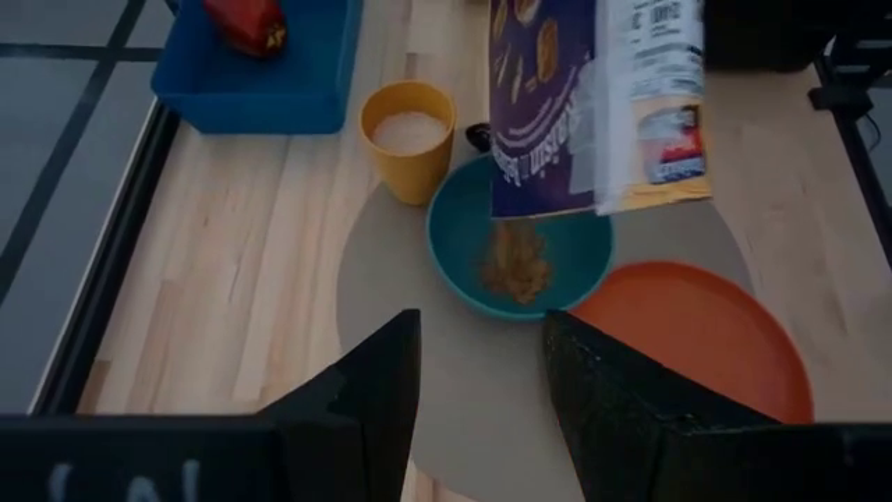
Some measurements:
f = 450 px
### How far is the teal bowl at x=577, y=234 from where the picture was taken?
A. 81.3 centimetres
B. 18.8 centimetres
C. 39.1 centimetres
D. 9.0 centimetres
C

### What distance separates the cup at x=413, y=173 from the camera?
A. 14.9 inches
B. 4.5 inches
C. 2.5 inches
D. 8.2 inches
A

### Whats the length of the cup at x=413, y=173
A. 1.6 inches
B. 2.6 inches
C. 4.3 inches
C

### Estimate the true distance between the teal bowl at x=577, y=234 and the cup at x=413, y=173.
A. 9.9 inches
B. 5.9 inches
B

